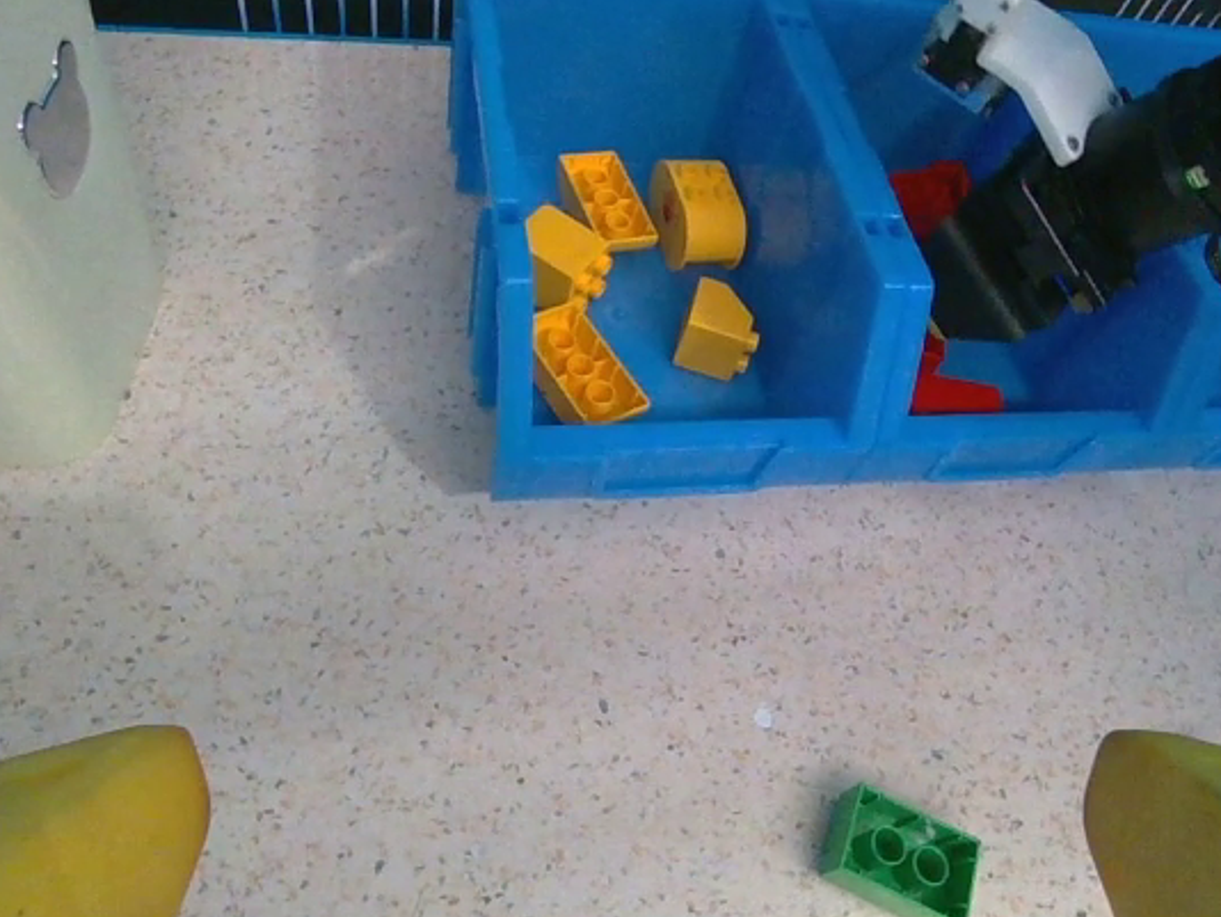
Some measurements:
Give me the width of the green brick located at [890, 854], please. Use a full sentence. To grasp the green brick located at [890, 854], the gripper must open about 0.035 m.
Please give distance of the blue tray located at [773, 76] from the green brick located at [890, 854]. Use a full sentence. The direct distance between the blue tray located at [773, 76] and the green brick located at [890, 854] works out to 0.329 m.
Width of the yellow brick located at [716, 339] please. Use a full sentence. The real-world width of the yellow brick located at [716, 339] is close to 0.034 m.
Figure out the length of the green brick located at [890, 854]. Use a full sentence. Tip to tip, the green brick located at [890, 854] measures about 0.052 m.
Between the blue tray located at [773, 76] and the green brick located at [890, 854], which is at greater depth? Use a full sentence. Ranking the blue tray located at [773, 76] and the green brick located at [890, 854] by depth, the farther comes out as the blue tray.
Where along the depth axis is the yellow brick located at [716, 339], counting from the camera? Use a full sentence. The distance between the camera and the yellow brick located at [716, 339] comes out to 0.408 m.
